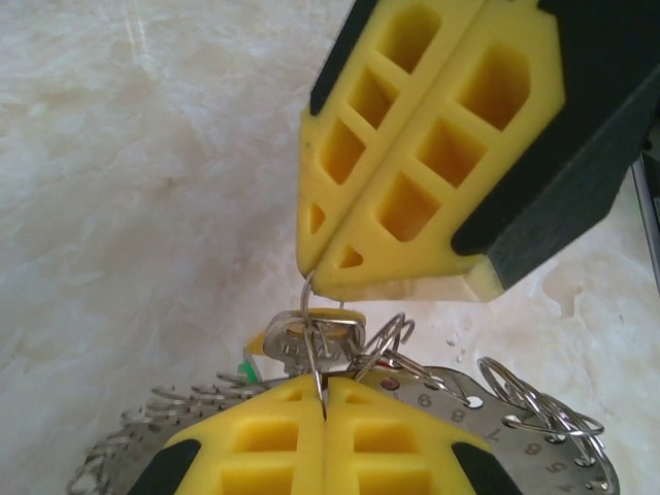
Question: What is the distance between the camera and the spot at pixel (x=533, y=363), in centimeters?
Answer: 24.6 cm

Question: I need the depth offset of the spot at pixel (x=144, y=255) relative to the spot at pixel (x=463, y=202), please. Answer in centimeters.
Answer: 18.8 cm

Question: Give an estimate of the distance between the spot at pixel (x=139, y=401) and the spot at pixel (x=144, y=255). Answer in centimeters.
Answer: 9.0 cm

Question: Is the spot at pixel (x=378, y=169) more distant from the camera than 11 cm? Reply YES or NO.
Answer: NO

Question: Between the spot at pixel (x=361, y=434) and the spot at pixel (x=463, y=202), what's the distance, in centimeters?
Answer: 4.4 cm

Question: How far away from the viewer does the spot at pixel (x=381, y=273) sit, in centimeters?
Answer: 7.4 cm

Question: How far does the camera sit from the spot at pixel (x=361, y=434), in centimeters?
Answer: 7.2 cm

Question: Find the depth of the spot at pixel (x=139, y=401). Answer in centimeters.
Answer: 20.2 cm

